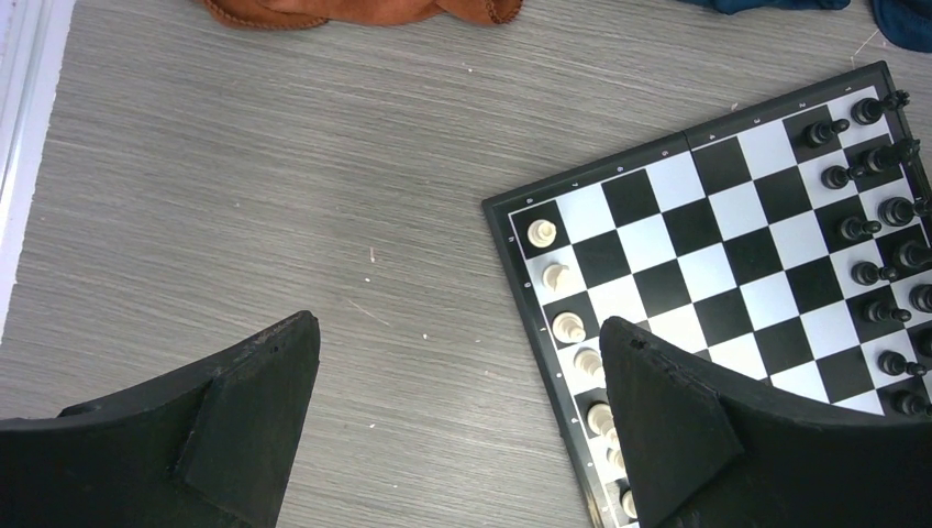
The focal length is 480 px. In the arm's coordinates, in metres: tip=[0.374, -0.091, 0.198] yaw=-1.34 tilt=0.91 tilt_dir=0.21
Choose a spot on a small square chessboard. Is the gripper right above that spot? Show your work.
Small square chessboard: at (684, 237)
Where the gripper would land: (456, 303)
Offset right in the picture ≈ 0.150 m
Offset up in the picture ≈ 0.043 m
Picture right, in the arm's axes = (cos(yaw), sin(yaw)) = (cos(-1.34), sin(-1.34)) = (0.229, -0.973)
Picture up, in the arm's axes = (-sin(yaw), cos(yaw)) = (0.973, 0.229)
Move = offset right × picture right + offset up × picture up = 0.150 × (0.229, -0.973) + 0.043 × (0.973, 0.229) = (0.076, -0.136) m
New position = tip + move = (0.374, -0.091) + (0.076, -0.136) = (0.450, -0.227) m
Length of the move = √(0.076² + (-0.136)²) = 0.156 m
Lined up (within 0.02 m)? 0.156 ≥ 0.02, so no
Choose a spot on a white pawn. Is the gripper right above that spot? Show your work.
White pawn: at (567, 321)
Where the gripper would land: (456, 303)
Offset right in the picture ≈ 0.071 m
Offset up in the picture ≈ -0.012 m
Picture right, in the arm's axes = (cos(yaw), sin(yaw)) = (cos(-1.34), sin(-1.34)) = (0.229, -0.973)
Picture up, in the arm's axes = (-sin(yaw), cos(yaw)) = (0.973, 0.229)
Move = offset right × picture right + offset up × picture up = 0.071 × (0.229, -0.973) + (-0.012) × (0.973, 0.229) = (0.005, -0.072) m
New position = tip + move = (0.374, -0.091) + (0.005, -0.072) = (0.379, -0.163) m
Length of the move = √(0.005² + (-0.072)²) = 0.072 m
Lined up (within 0.02 m)? 0.072 ≥ 0.02, so no
